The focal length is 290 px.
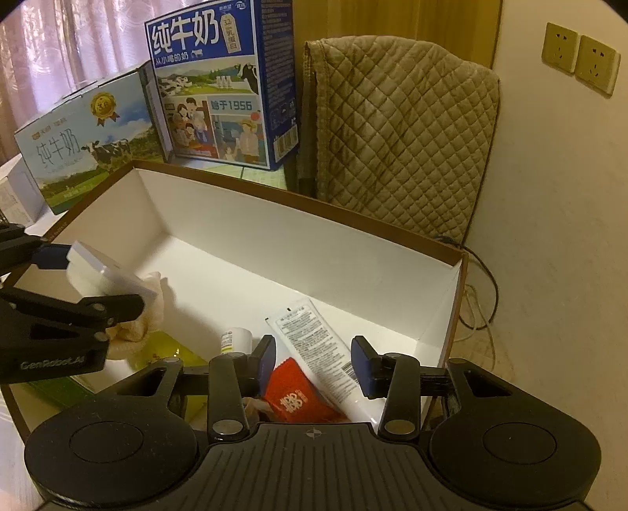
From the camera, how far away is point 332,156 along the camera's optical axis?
0.517m

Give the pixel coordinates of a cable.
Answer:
(497, 291)

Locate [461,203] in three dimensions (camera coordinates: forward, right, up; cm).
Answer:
(63.5, 35.5, 16.5)

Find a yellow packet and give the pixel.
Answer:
(165, 354)

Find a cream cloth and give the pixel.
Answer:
(151, 311)

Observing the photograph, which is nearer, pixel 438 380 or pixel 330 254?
pixel 438 380

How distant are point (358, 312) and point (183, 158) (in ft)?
1.428

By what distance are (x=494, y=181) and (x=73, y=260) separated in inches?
29.58

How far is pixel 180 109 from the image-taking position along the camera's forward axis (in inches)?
15.69

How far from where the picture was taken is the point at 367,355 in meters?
0.105

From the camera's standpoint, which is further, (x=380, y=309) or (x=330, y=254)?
(x=380, y=309)

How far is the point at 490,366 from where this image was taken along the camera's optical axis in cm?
54.6

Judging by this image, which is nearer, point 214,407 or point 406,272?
point 214,407

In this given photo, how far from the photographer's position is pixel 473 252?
27.30 inches

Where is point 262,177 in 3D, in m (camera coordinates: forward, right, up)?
(0.428, -0.079, 0.142)

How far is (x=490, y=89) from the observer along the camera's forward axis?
44.2 cm

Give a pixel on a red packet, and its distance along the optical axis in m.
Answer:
(292,397), 0.202 m

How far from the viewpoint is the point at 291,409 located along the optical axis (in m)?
0.194

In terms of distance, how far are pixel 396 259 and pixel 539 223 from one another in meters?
0.482

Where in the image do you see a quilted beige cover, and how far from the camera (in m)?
(400, 130), 0.498 m

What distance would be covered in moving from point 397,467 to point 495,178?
2.315ft

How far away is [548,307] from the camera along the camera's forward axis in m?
0.450

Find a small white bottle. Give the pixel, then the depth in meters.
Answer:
(235, 340), 0.233 meters
